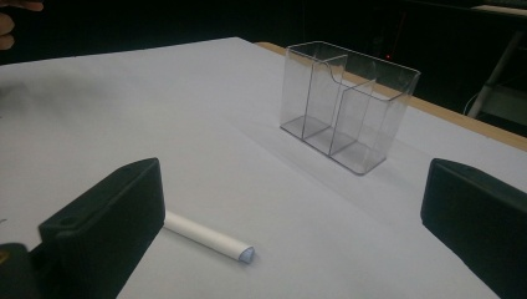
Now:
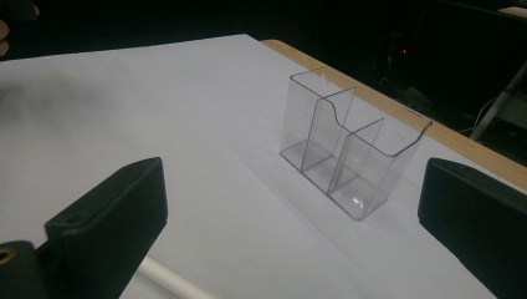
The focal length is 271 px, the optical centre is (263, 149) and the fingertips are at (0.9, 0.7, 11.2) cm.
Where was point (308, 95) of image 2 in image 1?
[305, 61]
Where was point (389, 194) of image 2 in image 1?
[387, 153]
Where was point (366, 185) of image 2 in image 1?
[363, 148]
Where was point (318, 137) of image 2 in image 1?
[314, 112]
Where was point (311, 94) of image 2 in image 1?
[307, 60]
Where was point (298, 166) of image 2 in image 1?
[299, 135]
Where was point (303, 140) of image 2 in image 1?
[301, 115]
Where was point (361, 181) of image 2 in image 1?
[358, 145]
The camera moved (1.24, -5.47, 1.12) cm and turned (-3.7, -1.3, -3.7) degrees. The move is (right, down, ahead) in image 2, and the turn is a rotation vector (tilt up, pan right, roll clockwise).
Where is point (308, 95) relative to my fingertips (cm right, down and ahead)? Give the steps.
Same point in image 1: (305, 61)
Lens distortion: small
Corrected for the turn = (305, 61) rotated by (3.7, 1.3, 3.7) degrees = (319, 44)
Shift in y = 44 − 95 = -51 px
Pixels from centre = 44 − 149 = -105 px
Depth = (focal length × move down − pixels from centre × move ahead) / shift = (271 × (-5.47) − (-105) × 1.12) / (-51) = (-1482.37 − (-117.6)) / (-51) = -1364.77 / (-51) = 26.8 cm
Right of the camera = (x − centre x) × depth / focal length = (308 − 263) × 26.8 / 271 = 4.5 cm
Down from the camera = (y − centre y) × depth / focal length = (95 − 149) × 26.8 / 271 = -5.3 cm
From the fingertips = (right, down, depth) − fingertips = (4.5, -5.3, 26.8) − (0.9, 0.7, 11.2) = (3.6, -6.0, 15.6) cm
Between the fingers? no
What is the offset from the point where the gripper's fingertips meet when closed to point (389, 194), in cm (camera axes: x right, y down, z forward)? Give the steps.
Same point in image 1: (387, 153)
Lens distortion: small
Corrected for the turn = (387, 153) rotated by (3.7, 1.3, 3.7) degrees = (395, 144)
Shift in y = 144 − 194 = -50 px
Pixels from centre = 144 − 149 = -5 px
Depth = (focal length × move down − pixels from centre × move ahead) / shift = (271 × (-5.47) − (-5) × 1.12) / (-50) = (-1482.37 − (-5.6)) / (-50) = -1476.77 / (-50) = 29.5 cm
Right of the camera ≈ 13.8 cm
Down from the camera ≈ 5.0 cm
From the fingertips = (right, down, depth) − fingertips = (13.8, 5.0, 29.5) − (0.9, 0.7, 11.2) = (12.9, 4.3, 18.3) cm
Between the fingers? no
